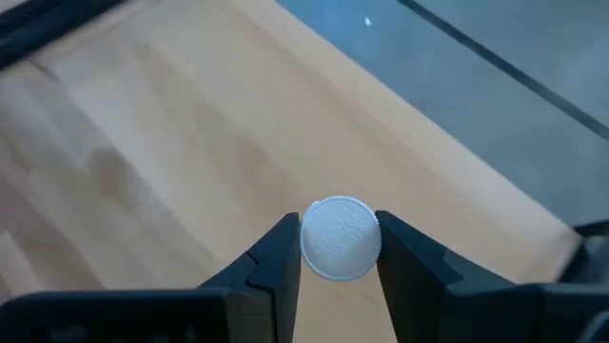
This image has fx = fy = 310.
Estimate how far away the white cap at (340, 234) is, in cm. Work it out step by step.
True span ≈ 2.6 cm
Edge pixels: (340, 195), (340, 281)
Apparent span = 281 - 195 = 86 px
Depth = focal length * true span / apparent span = 310 * 2.6 / 86 = 9.4 cm
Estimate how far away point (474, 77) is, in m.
1.408
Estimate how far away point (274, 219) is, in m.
0.218
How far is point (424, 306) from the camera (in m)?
0.067
